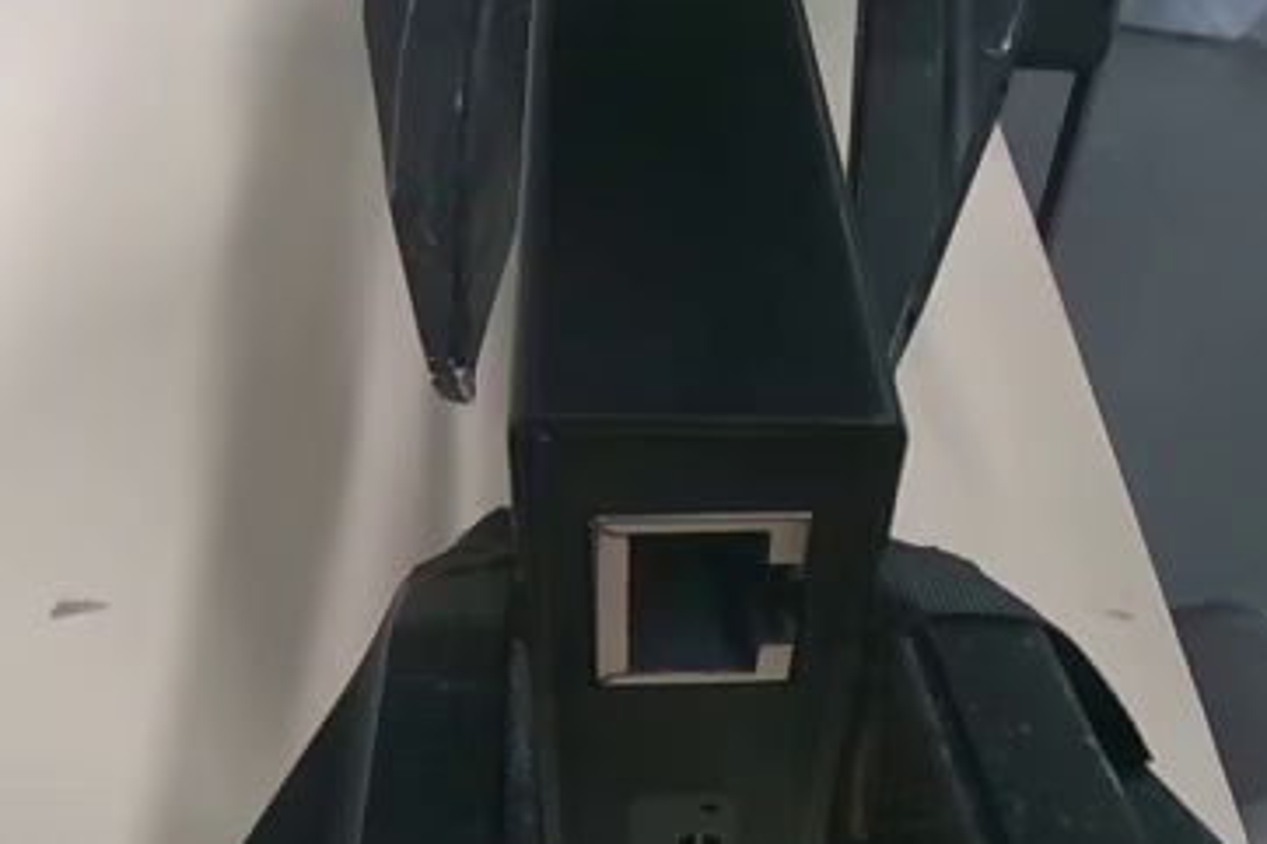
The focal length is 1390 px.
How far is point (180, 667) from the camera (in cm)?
17.7
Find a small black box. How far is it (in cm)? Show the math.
Pixel: (705, 386)
Edge pixels: (516, 472), (897, 472)
Apparent size = 897 - 516 = 381 px
Physical size ~ 2.0 cm
Distance from the camera = focal length * physical size / apparent size = 1390 * 2.0 / 381 = 7.3 cm
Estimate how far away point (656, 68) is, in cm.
9.7
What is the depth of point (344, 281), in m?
0.234
